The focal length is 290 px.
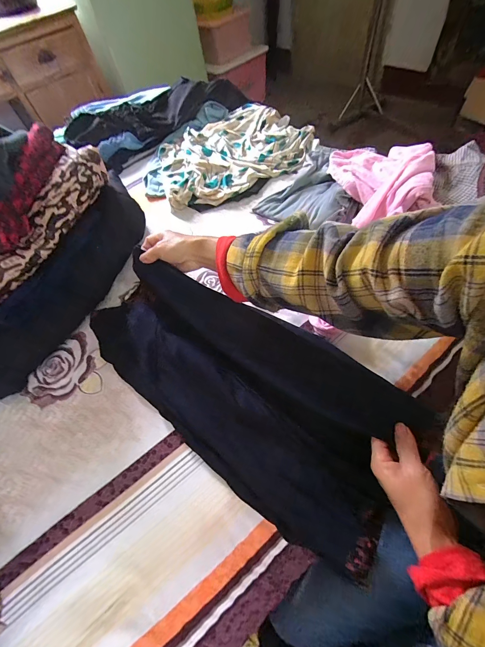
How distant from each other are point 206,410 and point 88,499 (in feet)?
0.66

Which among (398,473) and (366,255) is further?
(398,473)

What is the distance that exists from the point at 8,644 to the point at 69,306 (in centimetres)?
48.9

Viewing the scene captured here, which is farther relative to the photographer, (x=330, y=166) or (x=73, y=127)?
(x=73, y=127)

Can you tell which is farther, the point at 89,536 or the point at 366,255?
the point at 89,536

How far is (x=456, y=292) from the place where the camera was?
20.7 cm

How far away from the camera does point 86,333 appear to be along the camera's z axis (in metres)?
0.57

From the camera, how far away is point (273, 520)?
38.3 centimetres

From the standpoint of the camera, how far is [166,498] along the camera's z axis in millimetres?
406

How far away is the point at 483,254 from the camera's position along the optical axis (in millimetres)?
176

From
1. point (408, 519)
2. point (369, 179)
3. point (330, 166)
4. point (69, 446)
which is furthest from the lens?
point (330, 166)

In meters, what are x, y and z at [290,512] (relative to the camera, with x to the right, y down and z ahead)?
(0.063, 0.245, 0.381)

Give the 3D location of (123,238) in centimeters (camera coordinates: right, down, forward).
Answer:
(-26.1, -18.7, 64.0)

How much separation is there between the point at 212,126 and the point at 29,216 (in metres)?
0.63

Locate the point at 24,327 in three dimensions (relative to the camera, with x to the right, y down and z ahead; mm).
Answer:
(-413, 8, 554)

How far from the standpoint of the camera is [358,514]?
0.39 meters

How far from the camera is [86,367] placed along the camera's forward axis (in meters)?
0.52

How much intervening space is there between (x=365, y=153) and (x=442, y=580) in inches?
30.32

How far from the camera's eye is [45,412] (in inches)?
19.59

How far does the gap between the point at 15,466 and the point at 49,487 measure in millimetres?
75

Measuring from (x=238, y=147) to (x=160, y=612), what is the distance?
100.0 centimetres

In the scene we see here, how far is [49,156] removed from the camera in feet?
1.86

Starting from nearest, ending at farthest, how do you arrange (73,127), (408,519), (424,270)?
(424,270) → (408,519) → (73,127)
